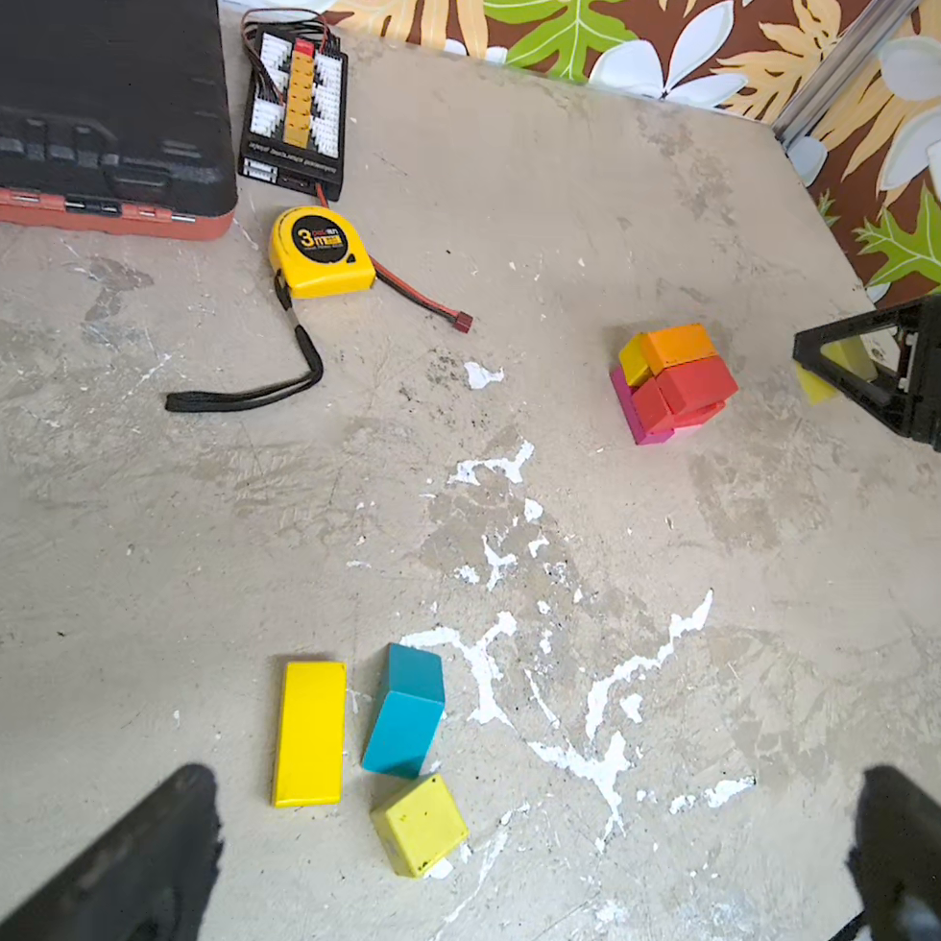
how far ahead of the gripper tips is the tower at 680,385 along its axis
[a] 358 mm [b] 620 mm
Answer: a
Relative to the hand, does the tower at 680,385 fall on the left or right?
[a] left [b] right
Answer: b
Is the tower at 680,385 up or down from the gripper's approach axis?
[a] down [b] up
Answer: a
